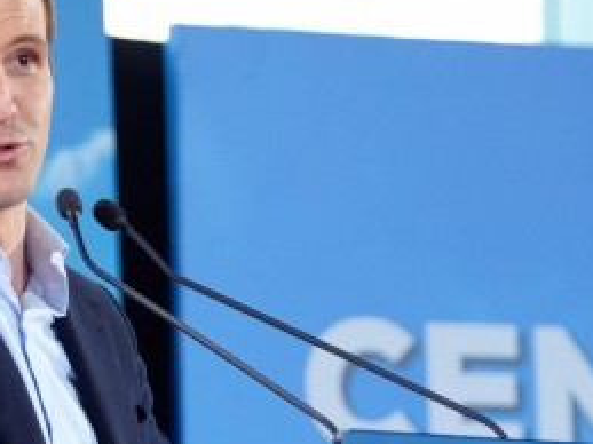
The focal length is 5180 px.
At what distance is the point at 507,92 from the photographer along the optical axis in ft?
29.0

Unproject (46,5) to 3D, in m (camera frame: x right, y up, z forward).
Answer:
(-0.26, 0.23, 5.48)

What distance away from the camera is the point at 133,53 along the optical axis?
8522 mm

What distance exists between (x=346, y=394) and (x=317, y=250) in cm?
25

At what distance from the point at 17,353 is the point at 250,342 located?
320cm

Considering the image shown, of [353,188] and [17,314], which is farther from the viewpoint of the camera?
[353,188]

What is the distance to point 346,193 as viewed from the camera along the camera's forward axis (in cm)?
859

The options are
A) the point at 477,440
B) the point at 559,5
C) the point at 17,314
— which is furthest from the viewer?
the point at 559,5

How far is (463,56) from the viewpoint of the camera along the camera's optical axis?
882cm

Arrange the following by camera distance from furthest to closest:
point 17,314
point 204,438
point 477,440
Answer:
point 204,438 > point 17,314 > point 477,440

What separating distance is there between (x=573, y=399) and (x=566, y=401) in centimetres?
1

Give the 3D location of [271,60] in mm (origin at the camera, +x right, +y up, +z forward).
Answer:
(-42, 267, 8567)

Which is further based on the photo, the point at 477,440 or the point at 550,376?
the point at 550,376

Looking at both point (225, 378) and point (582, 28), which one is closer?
point (225, 378)

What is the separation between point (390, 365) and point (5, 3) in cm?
325

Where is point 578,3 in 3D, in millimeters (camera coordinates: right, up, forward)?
(557, 432, 10243)

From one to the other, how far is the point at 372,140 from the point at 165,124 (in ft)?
1.21

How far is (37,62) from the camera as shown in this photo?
5368mm

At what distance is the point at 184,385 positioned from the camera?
8.24 metres

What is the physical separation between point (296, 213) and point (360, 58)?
13.2 inches

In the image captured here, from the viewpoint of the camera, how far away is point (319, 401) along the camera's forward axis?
842cm

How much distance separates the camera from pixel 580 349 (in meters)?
8.76

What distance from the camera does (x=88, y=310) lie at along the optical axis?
219 inches
